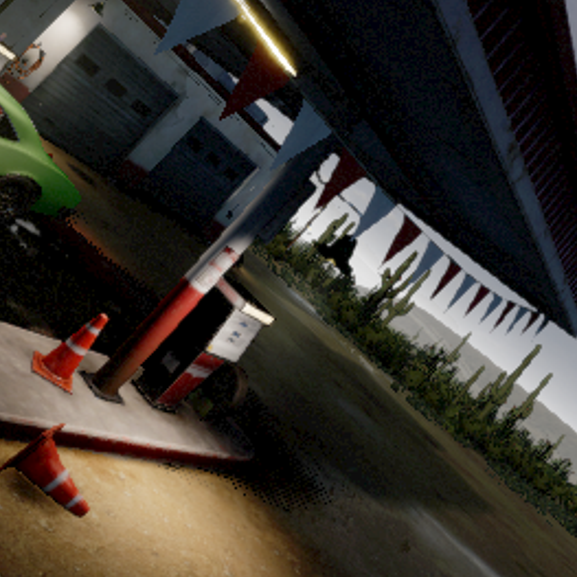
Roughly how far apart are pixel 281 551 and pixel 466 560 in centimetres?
713

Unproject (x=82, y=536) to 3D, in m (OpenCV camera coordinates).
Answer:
(-1.40, 1.73, 5.58)

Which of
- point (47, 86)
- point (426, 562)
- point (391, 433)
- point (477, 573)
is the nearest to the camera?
point (426, 562)

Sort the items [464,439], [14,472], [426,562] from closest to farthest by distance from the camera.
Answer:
1. [14,472]
2. [426,562]
3. [464,439]

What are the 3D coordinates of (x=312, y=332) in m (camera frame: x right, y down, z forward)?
(1.18, 1.61, 28.59)

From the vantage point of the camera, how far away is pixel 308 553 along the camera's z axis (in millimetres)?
8284

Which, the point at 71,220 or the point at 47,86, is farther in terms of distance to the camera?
the point at 47,86

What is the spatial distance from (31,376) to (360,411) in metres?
14.4

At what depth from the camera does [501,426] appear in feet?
211

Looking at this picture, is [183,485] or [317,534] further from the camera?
[317,534]

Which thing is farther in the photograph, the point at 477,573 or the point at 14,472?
the point at 477,573

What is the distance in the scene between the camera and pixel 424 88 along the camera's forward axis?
5699 mm

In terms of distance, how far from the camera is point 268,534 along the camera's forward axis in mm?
7988

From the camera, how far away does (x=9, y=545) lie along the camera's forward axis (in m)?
4.93

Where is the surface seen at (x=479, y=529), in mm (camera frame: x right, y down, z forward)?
(4853, 5910, 17590)

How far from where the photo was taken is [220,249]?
7.31 meters

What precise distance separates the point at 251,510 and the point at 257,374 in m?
5.94

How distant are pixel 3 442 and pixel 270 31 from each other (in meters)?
5.01

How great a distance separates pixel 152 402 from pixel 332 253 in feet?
9.27

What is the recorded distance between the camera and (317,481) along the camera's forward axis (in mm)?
11013

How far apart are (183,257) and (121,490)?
13.6 meters

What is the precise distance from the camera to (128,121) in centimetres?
2078

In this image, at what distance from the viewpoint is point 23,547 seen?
4991 mm
